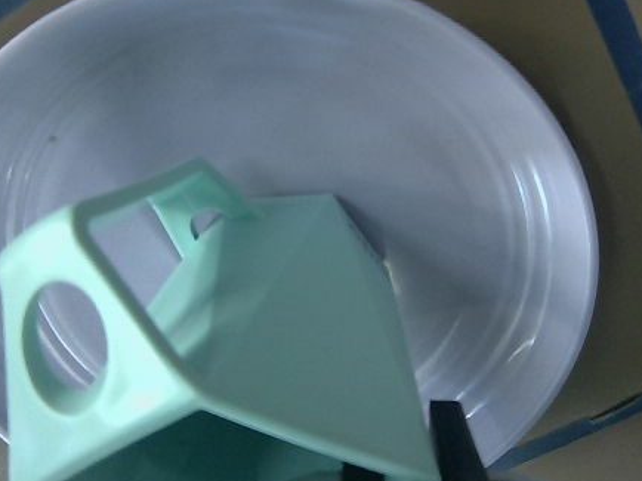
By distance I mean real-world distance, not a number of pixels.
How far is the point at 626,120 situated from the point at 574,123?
0.016 meters

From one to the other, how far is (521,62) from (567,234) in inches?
2.08

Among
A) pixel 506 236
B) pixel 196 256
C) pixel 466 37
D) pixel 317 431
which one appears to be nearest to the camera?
pixel 317 431

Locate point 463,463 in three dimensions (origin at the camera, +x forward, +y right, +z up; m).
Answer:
(0.130, 0.027, -0.042)

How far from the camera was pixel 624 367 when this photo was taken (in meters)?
0.256

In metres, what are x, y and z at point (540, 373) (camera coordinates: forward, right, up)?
(0.227, 0.072, -0.044)

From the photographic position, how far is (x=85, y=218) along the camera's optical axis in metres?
0.136

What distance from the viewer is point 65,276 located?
0.426 ft

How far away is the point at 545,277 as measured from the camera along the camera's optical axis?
0.706 feet

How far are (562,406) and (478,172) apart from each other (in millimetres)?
113

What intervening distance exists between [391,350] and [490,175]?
70mm

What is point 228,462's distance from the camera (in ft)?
0.624

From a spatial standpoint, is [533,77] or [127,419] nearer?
[127,419]

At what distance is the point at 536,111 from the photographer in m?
0.182

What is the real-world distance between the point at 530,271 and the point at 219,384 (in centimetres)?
12.7

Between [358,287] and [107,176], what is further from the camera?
[107,176]

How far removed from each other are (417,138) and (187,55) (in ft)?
0.233

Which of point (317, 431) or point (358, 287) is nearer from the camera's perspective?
point (317, 431)

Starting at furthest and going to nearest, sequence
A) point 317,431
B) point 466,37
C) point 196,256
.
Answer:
point 196,256, point 466,37, point 317,431

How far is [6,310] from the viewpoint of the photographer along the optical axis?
143 millimetres

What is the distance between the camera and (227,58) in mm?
192

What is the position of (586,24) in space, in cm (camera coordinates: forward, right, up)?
(19.1, 7.6, 6.2)

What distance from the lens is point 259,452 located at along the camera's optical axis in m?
0.195
